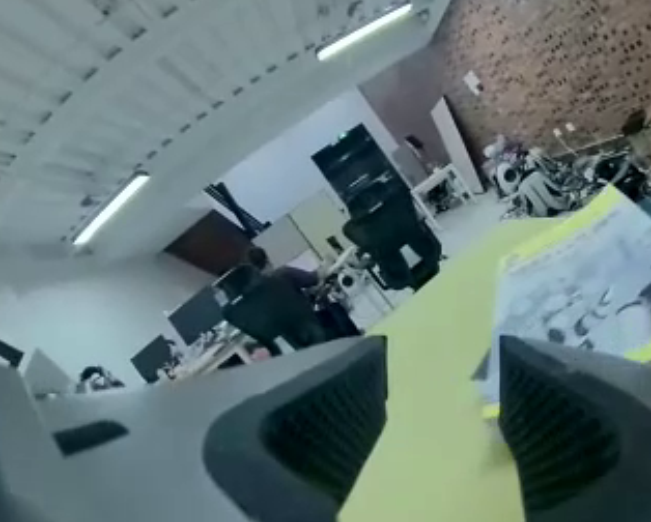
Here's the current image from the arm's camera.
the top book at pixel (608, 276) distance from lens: 7.6 in.
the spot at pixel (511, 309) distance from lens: 11.3 in.
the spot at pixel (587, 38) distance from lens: 57.6 in.
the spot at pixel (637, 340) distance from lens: 5.4 in.
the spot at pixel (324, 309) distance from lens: 95.8 in.
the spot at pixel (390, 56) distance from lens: 145.8 in.
